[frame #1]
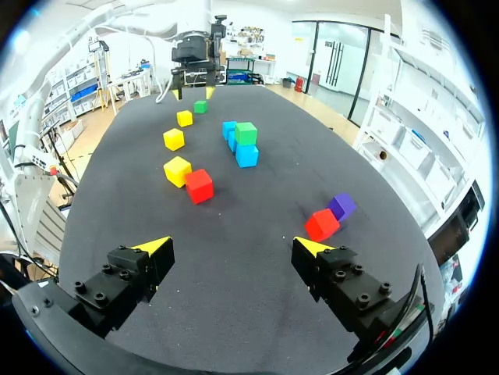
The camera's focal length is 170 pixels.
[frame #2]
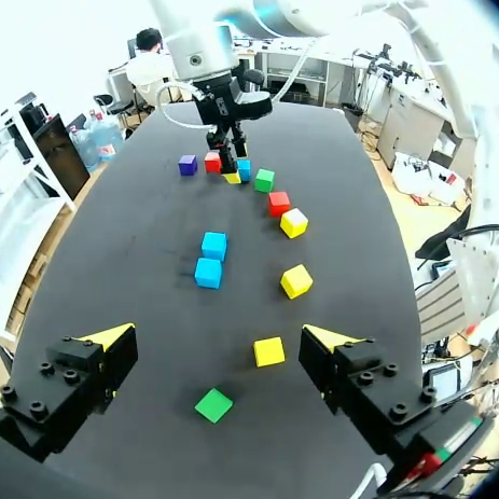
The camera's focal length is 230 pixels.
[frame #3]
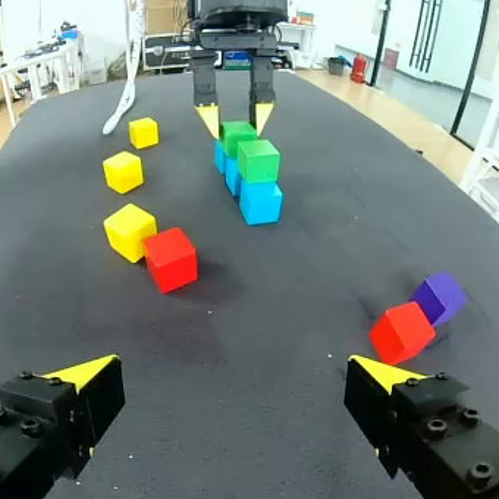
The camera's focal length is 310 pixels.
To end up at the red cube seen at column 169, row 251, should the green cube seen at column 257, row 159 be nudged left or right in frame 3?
left

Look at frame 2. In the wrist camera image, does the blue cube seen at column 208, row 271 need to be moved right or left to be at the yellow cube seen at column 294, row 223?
right

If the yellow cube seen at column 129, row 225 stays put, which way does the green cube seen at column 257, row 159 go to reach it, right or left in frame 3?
left

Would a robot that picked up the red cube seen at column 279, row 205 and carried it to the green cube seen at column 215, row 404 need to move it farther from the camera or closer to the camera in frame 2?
closer

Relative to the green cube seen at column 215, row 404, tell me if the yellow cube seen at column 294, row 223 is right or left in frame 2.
right

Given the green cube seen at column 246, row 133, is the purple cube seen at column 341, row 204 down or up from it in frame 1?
down

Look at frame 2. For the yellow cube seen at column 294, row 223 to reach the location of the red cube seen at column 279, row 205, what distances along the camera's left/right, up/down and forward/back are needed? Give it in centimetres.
left 1.6 centimetres, up 3.2 centimetres, forward 2.7 centimetres

